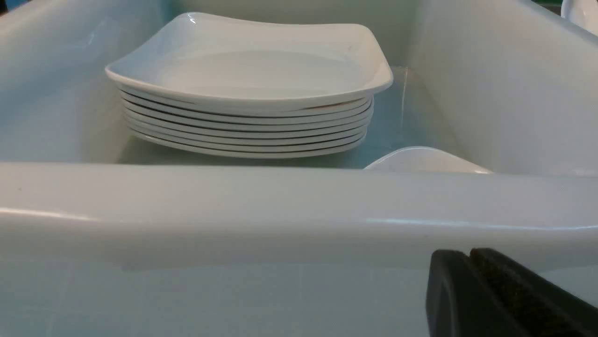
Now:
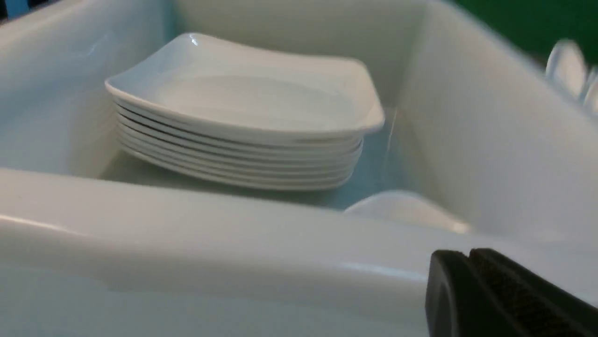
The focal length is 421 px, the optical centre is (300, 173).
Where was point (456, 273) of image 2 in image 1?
on the gripper
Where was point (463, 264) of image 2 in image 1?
on the gripper
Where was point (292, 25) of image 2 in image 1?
out of view
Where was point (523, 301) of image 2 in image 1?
on the gripper
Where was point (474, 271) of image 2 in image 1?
on the gripper
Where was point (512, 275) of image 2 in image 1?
on the gripper
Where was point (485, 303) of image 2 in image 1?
on the gripper
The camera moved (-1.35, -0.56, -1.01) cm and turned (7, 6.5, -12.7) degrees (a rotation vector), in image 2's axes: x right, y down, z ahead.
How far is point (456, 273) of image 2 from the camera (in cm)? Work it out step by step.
Same point in image 1: it moves with the camera, so can't triangulate
Estimated depth ~ 10.2 cm
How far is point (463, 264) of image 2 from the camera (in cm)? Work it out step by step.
Same point in image 1: it moves with the camera, so can't triangulate
Estimated depth ~ 10.5 cm
